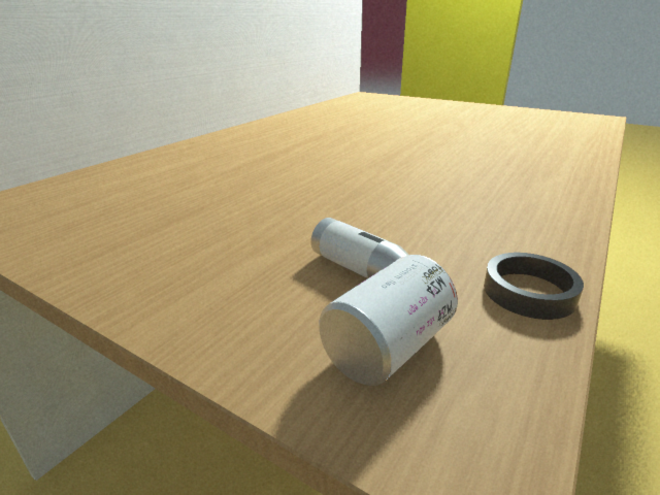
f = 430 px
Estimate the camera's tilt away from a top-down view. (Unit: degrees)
61°

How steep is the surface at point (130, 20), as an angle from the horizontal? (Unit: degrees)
90°

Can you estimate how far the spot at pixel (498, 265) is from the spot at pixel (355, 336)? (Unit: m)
0.234 m

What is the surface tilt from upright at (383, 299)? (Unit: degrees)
75°

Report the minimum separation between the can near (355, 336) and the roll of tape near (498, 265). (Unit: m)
0.078 m

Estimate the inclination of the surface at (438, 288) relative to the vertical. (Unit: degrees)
44°

